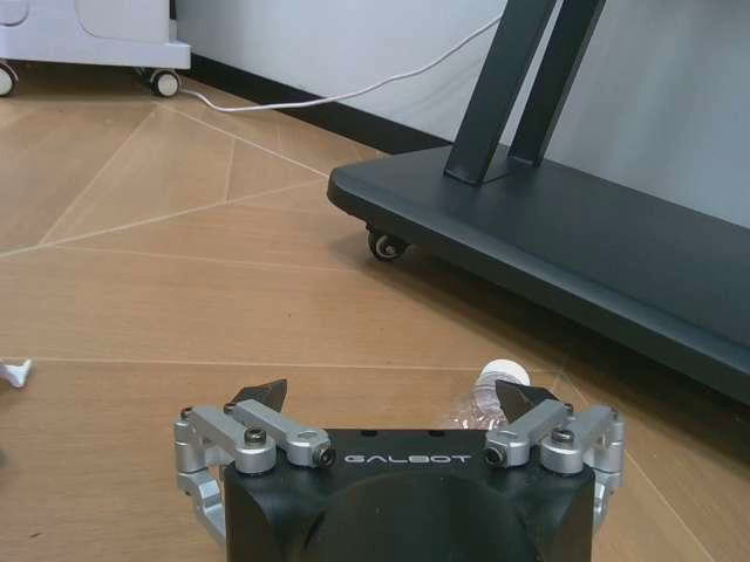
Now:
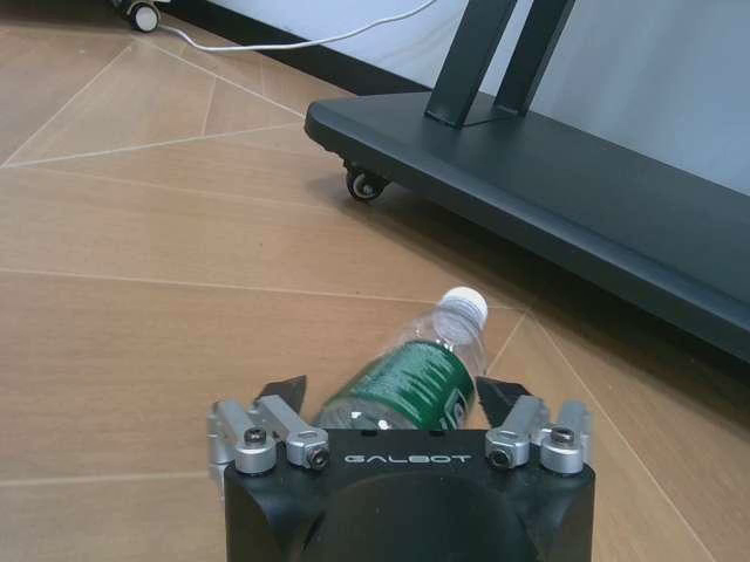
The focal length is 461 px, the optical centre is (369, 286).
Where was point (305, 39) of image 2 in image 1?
[320, 96]
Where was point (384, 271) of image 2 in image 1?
[412, 336]
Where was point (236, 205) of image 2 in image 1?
[261, 273]
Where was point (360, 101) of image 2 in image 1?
[380, 163]
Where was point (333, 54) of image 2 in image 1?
[350, 111]
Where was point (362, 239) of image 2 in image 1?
[388, 303]
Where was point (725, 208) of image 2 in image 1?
out of view
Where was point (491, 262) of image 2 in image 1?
[518, 320]
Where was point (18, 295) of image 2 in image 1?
[53, 386]
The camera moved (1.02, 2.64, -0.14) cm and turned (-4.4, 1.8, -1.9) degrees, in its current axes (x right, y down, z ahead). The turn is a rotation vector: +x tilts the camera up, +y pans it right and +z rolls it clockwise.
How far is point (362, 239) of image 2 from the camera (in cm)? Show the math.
In image 1: (388, 303)
Lens distortion: small
With the camera's turn undone = (388, 303) rotated by (4.4, -1.8, 1.9) degrees = (374, 268)
Shift in y = 268 − 239 = 29 px
Pixels from centre = 268 − 286 = -18 px
Depth = (focal length × move down − pixels from centre × move ahead) / shift = (461 × 2.64 − (-18) × (-0.14)) / 29 = (1217.04 − 2.52) / 29 = 1214.52 / 29 = 41.9 cm
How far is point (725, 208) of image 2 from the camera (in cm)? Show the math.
In image 1: out of view, so can't triangulate
Estimated depth ≈ 49.7 cm
